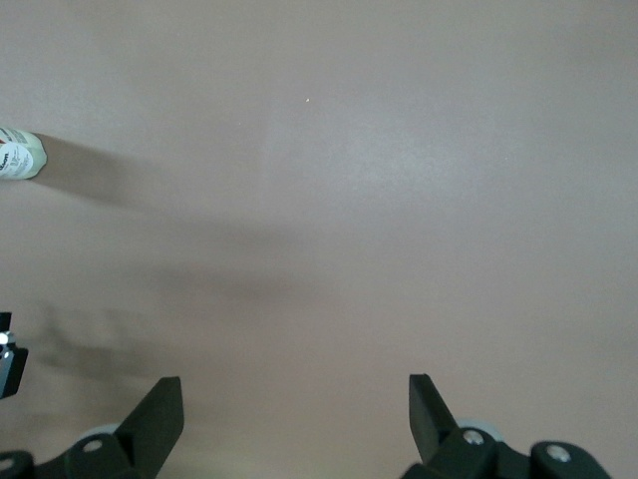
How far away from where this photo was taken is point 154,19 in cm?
55.6

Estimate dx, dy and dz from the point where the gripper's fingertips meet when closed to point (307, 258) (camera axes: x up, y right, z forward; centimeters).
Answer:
(3.2, -1.1, 44.4)

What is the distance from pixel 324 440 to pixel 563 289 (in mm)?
466

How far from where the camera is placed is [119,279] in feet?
2.002

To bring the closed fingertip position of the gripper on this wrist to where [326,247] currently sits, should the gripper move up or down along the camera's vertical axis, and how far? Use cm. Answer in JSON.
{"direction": "up", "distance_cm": 4.9}

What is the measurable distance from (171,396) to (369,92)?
0.530 metres

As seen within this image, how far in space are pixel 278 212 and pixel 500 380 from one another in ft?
1.510

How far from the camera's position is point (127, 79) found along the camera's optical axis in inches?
22.35

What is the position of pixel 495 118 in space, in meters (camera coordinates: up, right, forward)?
(0.185, 0.264, 0.579)

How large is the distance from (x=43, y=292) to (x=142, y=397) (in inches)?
9.14

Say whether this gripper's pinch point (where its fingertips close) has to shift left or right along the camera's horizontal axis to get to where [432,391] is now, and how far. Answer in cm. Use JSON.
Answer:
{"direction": "right", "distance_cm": 4.8}

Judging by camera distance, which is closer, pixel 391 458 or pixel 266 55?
pixel 266 55

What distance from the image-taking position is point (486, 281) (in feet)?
2.015

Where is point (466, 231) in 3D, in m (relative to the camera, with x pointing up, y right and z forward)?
(0.016, 0.226, 0.603)

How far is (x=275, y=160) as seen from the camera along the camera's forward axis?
1.922ft

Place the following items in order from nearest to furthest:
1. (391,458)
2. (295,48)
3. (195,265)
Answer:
(295,48)
(195,265)
(391,458)

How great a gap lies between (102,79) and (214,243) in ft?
0.964

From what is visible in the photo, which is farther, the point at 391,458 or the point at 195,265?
the point at 391,458

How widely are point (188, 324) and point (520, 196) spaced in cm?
56.3

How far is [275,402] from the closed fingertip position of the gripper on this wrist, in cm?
52.5

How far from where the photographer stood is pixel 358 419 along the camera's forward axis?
2.120 ft

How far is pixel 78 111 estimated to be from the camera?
0.573 meters

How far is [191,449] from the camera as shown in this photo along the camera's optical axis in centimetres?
65.3

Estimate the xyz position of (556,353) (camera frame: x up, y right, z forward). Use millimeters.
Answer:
(-186, 389, 632)

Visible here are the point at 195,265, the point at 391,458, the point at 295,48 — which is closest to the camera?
the point at 295,48

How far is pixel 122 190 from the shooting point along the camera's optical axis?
59.0cm

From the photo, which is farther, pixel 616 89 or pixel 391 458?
pixel 391 458
